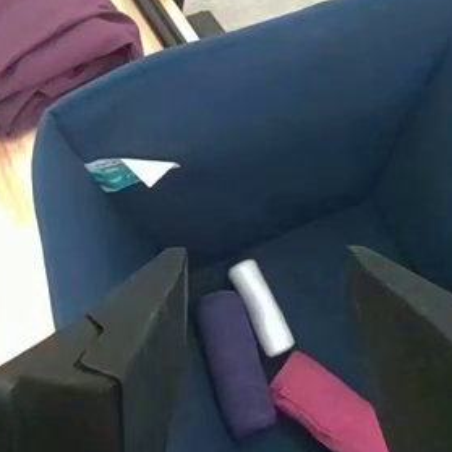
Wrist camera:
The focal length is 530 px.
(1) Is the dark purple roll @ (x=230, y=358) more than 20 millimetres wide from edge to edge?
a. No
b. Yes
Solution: b
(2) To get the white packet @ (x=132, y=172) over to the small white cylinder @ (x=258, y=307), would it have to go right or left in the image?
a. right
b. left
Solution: a
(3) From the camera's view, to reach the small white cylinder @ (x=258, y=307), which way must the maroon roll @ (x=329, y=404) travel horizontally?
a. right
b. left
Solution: b
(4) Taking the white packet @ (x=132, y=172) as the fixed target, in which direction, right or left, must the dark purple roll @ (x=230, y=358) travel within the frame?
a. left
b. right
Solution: a
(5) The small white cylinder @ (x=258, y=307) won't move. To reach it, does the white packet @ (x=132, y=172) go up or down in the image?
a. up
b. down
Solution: b
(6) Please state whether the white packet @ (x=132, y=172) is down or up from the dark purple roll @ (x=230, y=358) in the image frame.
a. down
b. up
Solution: b
